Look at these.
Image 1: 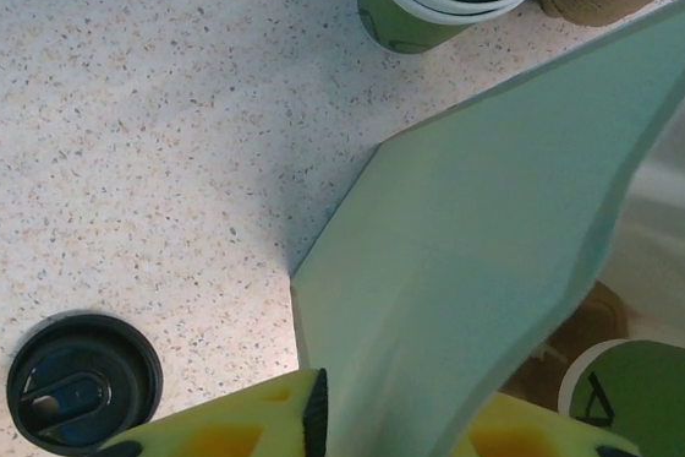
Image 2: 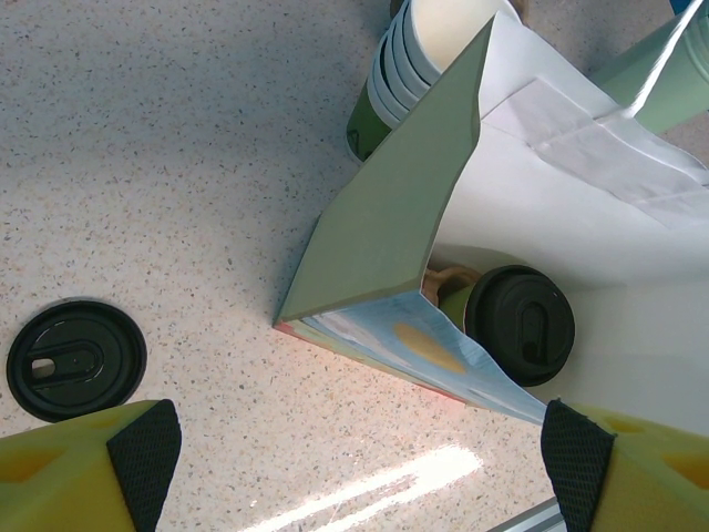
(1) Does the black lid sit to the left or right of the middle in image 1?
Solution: Left.
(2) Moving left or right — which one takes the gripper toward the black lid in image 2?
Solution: Left.
